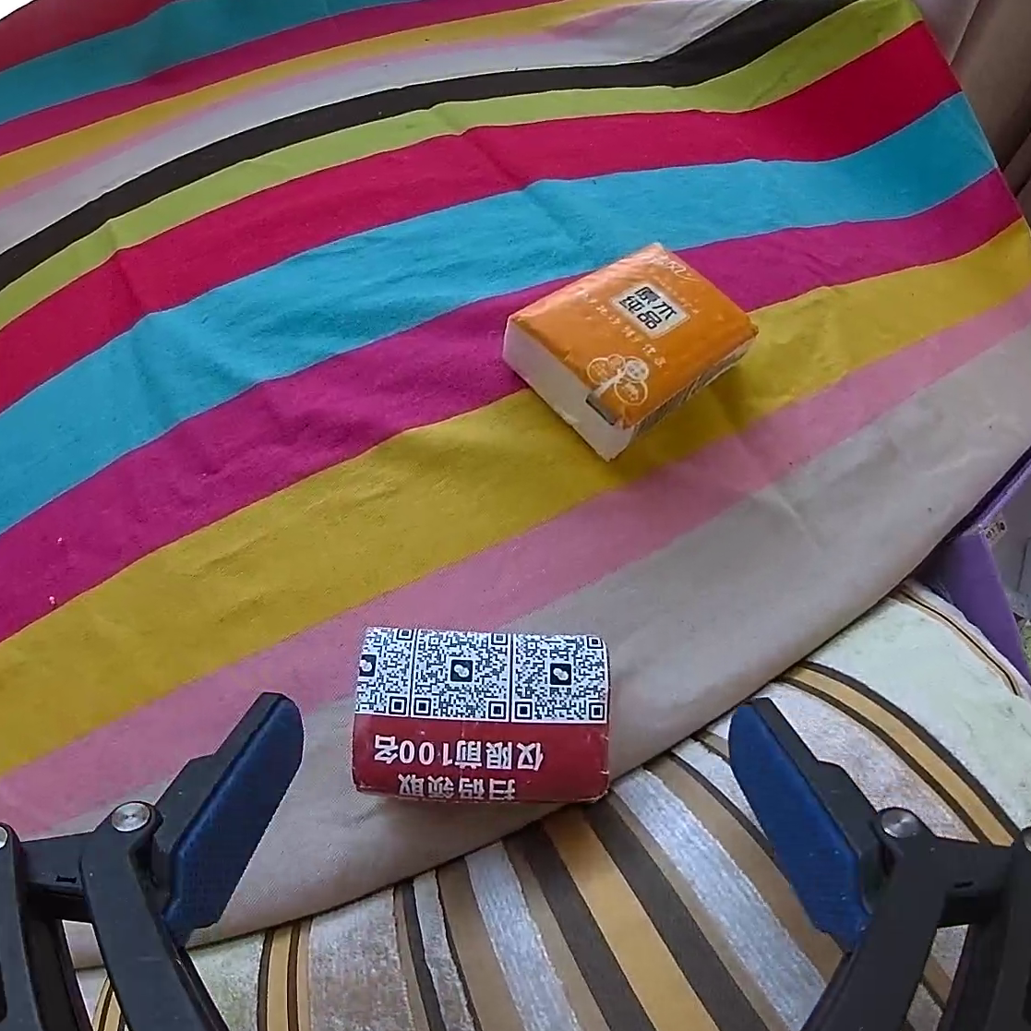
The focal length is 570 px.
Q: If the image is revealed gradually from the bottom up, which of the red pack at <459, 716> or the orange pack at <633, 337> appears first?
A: the red pack
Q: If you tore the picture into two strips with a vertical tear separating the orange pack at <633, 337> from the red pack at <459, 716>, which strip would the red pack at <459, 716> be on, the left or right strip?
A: left
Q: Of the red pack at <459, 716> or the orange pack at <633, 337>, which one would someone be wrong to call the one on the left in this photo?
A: the orange pack
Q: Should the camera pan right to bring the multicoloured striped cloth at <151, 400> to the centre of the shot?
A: no
